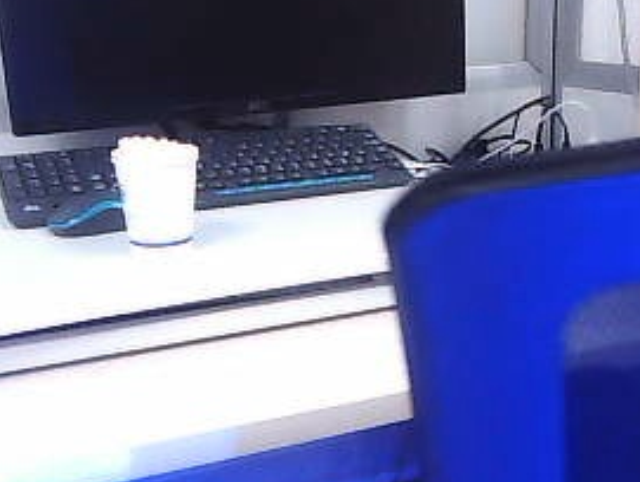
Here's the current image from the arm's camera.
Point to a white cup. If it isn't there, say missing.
x=159, y=190
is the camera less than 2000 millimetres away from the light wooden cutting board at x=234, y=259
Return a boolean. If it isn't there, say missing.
missing
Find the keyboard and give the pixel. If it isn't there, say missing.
x=256, y=161
